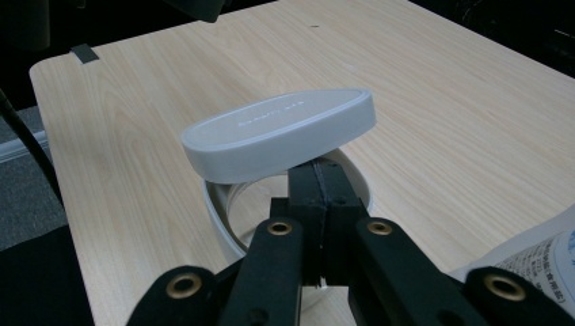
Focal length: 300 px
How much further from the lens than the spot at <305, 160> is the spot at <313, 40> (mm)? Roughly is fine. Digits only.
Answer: 332
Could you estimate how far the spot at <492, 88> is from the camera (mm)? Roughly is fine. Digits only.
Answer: 375
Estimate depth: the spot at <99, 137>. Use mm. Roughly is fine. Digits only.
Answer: 294
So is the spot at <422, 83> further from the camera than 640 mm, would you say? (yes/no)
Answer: no
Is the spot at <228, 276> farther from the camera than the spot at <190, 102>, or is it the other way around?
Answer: spot at <190, 102>
